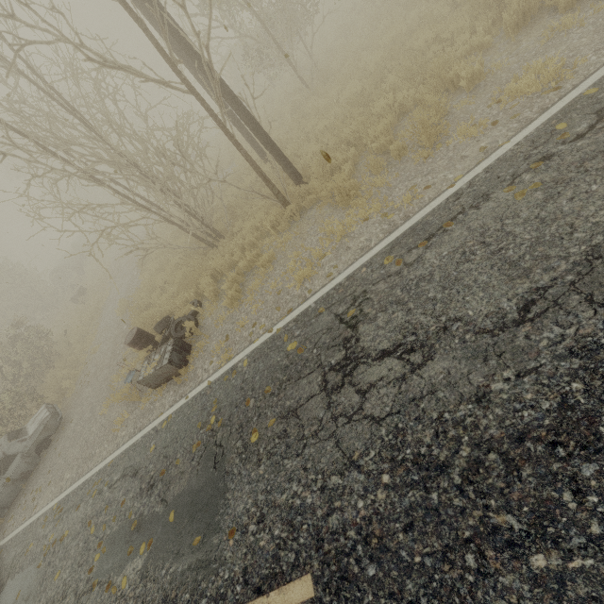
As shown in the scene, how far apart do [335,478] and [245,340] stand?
3.56m

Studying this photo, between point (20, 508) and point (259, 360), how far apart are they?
1008cm

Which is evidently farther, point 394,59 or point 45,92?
point 394,59

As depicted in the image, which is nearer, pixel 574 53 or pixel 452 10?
pixel 574 53

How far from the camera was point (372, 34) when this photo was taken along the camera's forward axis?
11211 millimetres

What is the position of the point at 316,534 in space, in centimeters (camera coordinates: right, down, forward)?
(16, 250, 324)

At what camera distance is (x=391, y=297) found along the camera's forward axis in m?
4.36

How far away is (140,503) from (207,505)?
1931 mm

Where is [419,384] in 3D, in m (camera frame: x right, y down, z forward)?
(1.33, 0.93, 3.41)

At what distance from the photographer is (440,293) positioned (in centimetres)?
388

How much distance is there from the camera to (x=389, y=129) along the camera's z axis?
6828 mm

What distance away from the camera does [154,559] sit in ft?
14.7

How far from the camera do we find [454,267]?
13.0 ft

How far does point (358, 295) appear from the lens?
4812 millimetres

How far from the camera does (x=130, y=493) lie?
5.76 m

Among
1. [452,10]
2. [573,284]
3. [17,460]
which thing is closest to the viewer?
[573,284]

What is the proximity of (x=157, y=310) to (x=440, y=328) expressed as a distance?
9143mm

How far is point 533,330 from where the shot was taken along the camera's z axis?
2.99m

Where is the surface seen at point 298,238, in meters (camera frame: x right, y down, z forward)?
(-0.08, -1.54, 7.32)

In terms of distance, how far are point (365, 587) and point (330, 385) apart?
6.69ft

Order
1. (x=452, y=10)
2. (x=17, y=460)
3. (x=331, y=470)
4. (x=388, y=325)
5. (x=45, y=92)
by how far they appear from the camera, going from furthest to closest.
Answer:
(x=17, y=460) > (x=452, y=10) > (x=45, y=92) > (x=388, y=325) > (x=331, y=470)

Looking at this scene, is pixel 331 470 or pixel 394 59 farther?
pixel 394 59

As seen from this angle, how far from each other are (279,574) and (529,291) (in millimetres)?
4052
